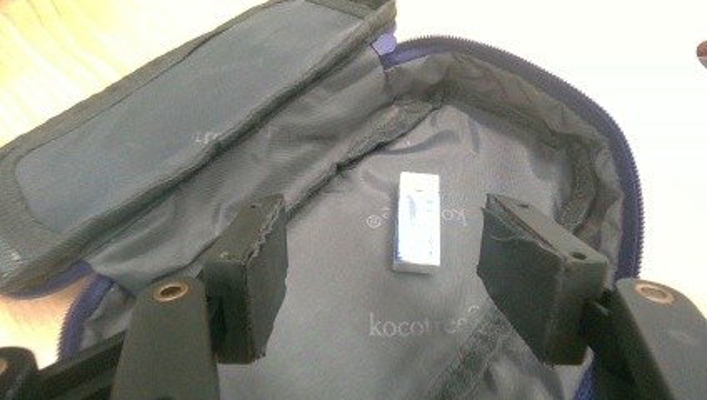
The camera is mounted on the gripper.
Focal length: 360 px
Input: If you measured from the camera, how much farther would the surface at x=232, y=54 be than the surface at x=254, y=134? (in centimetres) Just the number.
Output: 3.0
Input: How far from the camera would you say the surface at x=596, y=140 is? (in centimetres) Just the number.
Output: 14.1
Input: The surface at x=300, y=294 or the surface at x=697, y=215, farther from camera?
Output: surface at x=697, y=215
